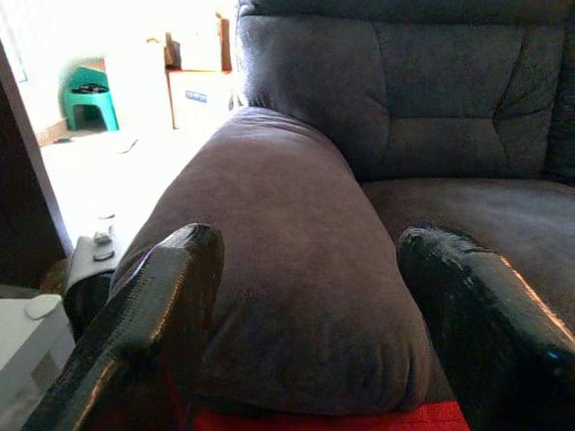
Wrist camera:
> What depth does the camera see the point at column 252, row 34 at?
Approx. 71.4 cm.
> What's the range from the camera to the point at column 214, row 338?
Approx. 23.9 cm.
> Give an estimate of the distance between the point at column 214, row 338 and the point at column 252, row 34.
Approx. 64.5 cm.
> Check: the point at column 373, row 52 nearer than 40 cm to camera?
No.
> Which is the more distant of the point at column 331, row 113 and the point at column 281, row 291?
The point at column 331, row 113.
